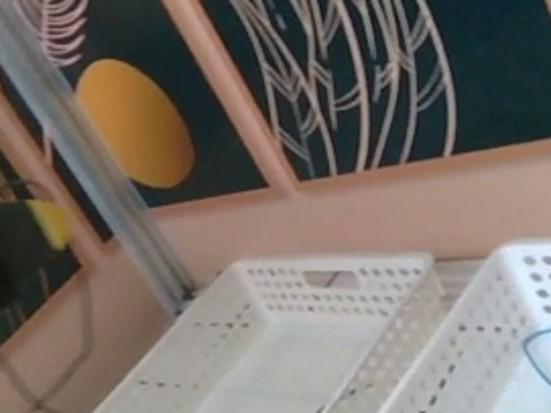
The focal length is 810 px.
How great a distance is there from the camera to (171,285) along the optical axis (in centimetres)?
108.6

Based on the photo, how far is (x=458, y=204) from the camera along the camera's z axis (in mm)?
789

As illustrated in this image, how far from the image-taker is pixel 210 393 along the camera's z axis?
81.6 cm

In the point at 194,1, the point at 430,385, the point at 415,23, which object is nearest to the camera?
the point at 430,385

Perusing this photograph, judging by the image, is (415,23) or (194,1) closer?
(415,23)

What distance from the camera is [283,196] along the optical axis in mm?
903

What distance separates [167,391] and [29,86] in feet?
1.388

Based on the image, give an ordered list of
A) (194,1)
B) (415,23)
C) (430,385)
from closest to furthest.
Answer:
(430,385)
(415,23)
(194,1)

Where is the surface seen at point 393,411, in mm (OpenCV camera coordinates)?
(79, 140, 560)

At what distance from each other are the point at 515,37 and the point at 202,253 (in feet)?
1.682

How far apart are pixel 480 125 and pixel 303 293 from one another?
0.773 feet

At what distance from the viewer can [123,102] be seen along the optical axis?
94.5cm

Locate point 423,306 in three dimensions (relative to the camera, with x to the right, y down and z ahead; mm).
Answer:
(119, 82, 678)

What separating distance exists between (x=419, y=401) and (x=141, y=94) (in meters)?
0.503

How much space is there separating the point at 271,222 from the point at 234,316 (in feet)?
0.440

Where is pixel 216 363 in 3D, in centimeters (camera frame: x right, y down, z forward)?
(-6.2, 16.3, 83.2)

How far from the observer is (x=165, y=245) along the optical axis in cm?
106.8

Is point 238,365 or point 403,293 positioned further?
point 238,365

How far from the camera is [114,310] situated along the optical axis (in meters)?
1.033

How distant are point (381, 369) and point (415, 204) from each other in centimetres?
22.8

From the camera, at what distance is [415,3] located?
0.686m

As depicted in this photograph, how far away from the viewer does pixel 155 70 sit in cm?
88.6
